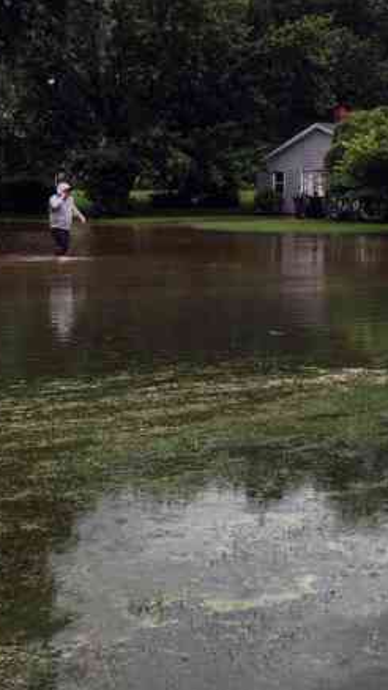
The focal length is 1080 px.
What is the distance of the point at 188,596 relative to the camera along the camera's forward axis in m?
4.54

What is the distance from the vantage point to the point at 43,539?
518cm

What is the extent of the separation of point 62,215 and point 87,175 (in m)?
33.8

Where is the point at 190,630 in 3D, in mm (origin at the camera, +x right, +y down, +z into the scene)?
(-15, 1084, 4178)

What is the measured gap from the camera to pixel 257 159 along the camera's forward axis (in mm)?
62446

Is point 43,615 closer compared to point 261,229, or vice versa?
point 43,615

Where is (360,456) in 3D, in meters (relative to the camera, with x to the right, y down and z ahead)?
(1.04, 0.69, 6.81)

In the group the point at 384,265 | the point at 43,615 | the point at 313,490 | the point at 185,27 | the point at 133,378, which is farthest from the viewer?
the point at 185,27

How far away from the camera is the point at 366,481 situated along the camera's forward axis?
6.27 m

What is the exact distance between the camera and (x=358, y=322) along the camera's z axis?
44.0 ft

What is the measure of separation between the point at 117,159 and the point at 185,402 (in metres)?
49.2

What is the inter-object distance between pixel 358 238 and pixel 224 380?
28.2 m

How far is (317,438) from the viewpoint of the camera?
23.8ft

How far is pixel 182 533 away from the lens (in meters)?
5.35

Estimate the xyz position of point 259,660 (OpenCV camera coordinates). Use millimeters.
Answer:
(234, 1127, 3935)

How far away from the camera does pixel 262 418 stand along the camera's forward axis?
7852 mm

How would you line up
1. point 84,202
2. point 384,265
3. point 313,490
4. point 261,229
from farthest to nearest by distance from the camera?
point 84,202 > point 261,229 > point 384,265 > point 313,490

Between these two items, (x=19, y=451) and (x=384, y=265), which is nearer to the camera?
(x=19, y=451)

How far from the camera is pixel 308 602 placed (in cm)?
448

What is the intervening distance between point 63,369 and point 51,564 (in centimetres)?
505

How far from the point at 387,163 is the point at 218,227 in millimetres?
8452

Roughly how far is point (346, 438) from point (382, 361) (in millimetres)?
3216
